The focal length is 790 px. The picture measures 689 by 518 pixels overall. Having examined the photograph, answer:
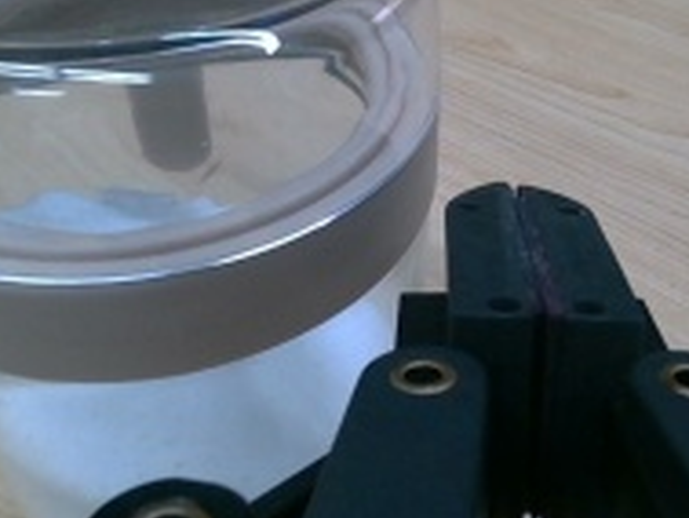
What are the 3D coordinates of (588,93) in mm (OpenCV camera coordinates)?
(82, -56, 257)

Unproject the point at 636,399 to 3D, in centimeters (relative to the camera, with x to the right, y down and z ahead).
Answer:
(2.7, 1.3, 7.0)

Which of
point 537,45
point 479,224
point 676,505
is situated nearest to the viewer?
point 676,505

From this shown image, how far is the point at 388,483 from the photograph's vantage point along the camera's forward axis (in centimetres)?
6.1

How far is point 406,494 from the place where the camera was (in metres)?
0.060

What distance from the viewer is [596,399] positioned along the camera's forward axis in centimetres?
7.8

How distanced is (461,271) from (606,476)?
0.027m

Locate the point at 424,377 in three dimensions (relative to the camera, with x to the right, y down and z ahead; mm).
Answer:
(8, 11, 77)

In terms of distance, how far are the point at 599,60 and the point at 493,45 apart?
3.8 cm

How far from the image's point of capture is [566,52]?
27.5 centimetres

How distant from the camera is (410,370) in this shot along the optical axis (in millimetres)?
76

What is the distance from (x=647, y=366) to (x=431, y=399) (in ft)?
0.070

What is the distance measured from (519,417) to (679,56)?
0.772ft

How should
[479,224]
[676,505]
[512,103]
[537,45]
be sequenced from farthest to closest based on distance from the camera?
[537,45]
[512,103]
[479,224]
[676,505]

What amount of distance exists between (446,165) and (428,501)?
0.593 feet

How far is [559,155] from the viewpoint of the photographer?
0.236 m

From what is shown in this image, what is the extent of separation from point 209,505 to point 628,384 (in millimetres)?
38

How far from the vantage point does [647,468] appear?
0.220 ft

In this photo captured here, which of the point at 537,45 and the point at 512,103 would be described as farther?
the point at 537,45

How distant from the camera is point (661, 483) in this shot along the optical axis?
0.064 m

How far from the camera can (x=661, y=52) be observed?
0.275 m
